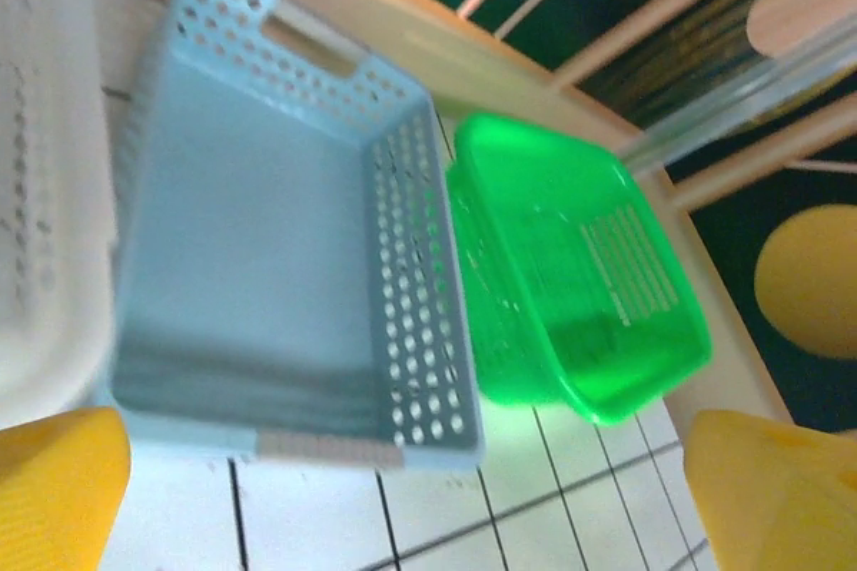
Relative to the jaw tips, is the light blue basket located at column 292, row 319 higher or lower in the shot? In the shot, the light blue basket located at column 292, row 319 appears higher than the jaw tips.
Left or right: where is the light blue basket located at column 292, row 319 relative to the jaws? From what I can see, left.
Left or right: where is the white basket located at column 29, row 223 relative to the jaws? From what I can see, left.
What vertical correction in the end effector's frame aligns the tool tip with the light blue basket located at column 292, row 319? Move the gripper 14.0 centimeters down.
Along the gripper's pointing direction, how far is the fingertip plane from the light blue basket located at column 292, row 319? 23.1 centimeters along the approach axis.
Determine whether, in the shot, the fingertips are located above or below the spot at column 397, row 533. The fingertips appear above the spot at column 397, row 533 in the shot.
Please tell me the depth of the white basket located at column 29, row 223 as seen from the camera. About 19.7 centimeters from the camera.
